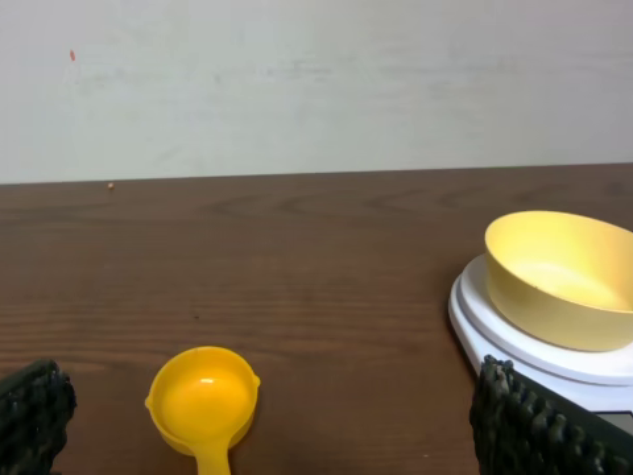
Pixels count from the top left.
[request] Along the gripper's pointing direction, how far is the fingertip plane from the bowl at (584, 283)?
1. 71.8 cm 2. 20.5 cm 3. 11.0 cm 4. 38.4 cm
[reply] 2.
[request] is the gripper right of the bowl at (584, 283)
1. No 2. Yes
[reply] 1.
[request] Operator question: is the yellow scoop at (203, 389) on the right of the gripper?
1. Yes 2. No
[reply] 2.
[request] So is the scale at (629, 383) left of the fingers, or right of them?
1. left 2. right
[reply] 2.
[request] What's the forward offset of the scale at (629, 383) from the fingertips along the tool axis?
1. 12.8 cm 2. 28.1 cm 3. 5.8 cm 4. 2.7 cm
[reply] 1.
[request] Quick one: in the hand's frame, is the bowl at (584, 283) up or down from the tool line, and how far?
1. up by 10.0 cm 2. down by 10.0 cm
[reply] 2.
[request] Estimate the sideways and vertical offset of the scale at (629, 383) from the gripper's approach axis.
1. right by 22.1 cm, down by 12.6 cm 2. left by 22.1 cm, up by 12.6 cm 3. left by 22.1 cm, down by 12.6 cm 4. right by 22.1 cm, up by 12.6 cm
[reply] 1.
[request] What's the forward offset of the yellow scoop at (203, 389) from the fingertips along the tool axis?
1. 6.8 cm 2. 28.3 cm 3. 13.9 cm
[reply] 3.
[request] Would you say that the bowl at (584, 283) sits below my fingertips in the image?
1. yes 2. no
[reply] 2.
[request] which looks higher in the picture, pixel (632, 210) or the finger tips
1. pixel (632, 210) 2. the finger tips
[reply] 1.
